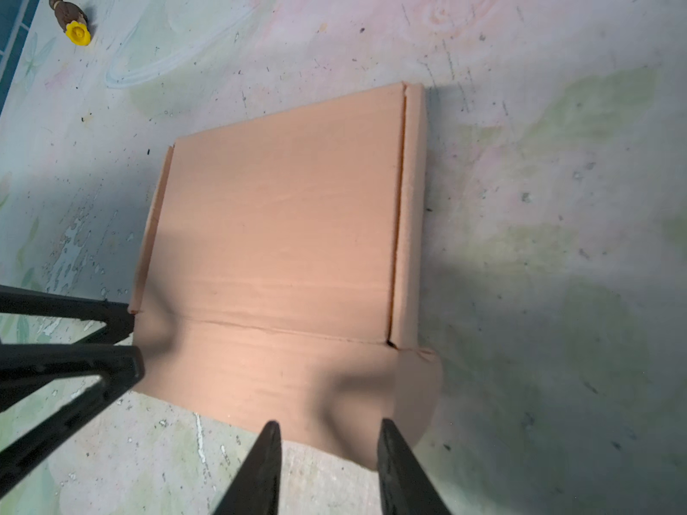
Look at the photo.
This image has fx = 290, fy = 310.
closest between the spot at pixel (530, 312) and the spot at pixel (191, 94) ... the spot at pixel (530, 312)
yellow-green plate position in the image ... not in the image
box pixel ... (284, 223)
